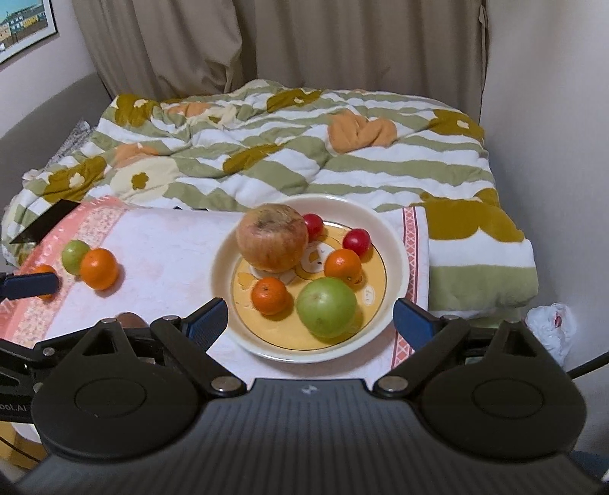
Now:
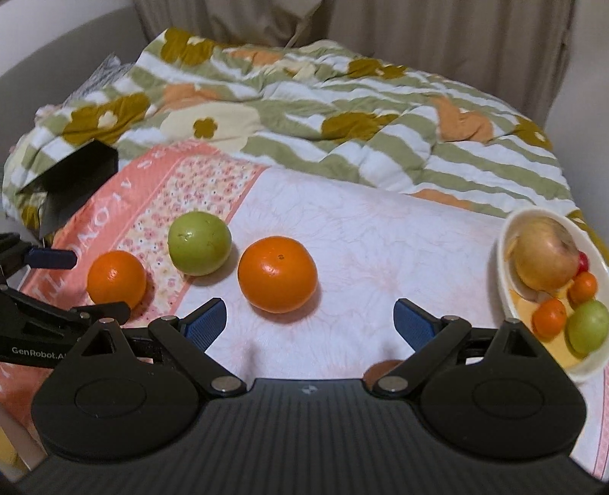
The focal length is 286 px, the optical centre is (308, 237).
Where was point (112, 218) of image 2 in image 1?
[53, 251]
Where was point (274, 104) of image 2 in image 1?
[197, 151]
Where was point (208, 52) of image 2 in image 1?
[149, 112]
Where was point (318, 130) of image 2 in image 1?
[220, 169]
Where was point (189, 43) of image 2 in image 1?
[135, 106]
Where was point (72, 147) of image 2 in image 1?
[49, 205]
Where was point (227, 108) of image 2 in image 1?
[155, 162]
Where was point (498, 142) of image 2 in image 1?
[402, 142]
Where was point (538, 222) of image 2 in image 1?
[253, 210]
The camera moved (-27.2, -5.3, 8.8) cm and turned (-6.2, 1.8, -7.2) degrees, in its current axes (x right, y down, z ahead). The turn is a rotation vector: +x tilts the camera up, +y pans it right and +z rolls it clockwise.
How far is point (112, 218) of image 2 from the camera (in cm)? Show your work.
Match in image 1: (53, 251)
Lens distortion: too large to triangulate
Estimated depth ≈ 27.4 cm
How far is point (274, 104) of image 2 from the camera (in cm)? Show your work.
Match in image 1: (197, 151)
Lens distortion: too large to triangulate
Estimated depth ≈ 74.6 cm
